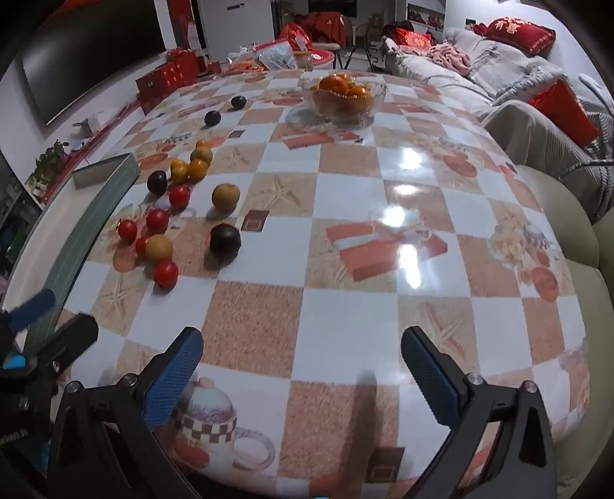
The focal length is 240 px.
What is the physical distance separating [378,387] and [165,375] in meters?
0.116

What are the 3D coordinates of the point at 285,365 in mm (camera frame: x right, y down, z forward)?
(-10, 63, 135)

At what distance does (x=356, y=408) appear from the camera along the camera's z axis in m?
0.117

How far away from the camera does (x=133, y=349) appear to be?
5.48 inches

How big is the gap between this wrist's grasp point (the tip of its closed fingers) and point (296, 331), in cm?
2.0

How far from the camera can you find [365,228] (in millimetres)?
187

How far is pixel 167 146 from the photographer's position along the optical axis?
299mm

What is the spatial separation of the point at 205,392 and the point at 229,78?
689mm

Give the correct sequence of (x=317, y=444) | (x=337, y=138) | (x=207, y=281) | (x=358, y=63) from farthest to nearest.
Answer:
(x=358, y=63) → (x=337, y=138) → (x=207, y=281) → (x=317, y=444)

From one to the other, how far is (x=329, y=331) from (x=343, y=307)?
0.064 ft

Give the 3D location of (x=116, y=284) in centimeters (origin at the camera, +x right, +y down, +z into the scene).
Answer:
(-17.4, 2.1, 17.2)

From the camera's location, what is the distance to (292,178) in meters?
0.225

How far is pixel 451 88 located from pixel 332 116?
1.078 metres

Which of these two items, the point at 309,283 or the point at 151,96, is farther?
the point at 151,96

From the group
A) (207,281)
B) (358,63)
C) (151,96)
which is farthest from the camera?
(358,63)

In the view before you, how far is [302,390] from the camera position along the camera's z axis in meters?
0.125

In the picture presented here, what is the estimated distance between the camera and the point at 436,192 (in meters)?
0.208

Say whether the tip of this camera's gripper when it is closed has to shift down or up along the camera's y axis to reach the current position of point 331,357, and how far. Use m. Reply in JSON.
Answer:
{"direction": "down", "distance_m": 0.022}

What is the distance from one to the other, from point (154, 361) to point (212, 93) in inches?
23.09

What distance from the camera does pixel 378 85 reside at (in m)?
0.270

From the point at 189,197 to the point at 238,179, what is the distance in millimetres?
55

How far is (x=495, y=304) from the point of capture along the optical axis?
0.467 ft

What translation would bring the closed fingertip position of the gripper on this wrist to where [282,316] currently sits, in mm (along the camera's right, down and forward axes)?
(-14, -1, 24)

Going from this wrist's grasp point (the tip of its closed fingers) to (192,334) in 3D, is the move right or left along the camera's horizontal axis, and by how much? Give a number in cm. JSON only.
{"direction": "left", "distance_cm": 5.3}

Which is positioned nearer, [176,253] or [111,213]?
[176,253]

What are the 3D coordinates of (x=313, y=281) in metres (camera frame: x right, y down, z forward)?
(0.009, 0.013, 0.166)
